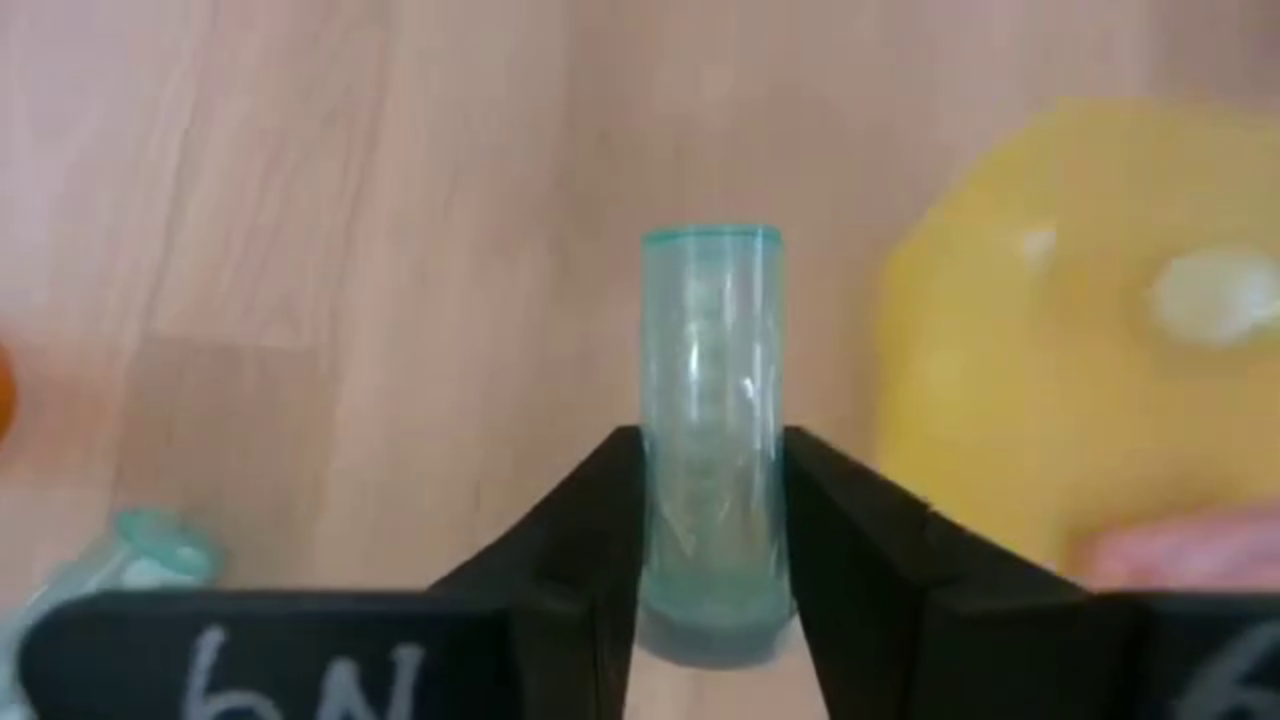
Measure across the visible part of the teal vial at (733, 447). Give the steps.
True size ≈ 2.0 cm
Edge pixels: (645, 447), (781, 447)
Size in the image = 781 - 645 = 136 px
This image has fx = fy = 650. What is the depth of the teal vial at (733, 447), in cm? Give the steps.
Depth = focal length * true size / size in the image = 650 * 2.0 / 136 = 9.6 cm
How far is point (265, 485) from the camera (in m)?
0.150
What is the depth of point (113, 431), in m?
0.145
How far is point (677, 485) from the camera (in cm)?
9.2
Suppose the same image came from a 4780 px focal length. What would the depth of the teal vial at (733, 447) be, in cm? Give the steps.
Depth = focal length * true size / size in the image = 4780 * 2.0 / 136 = 70.3 cm
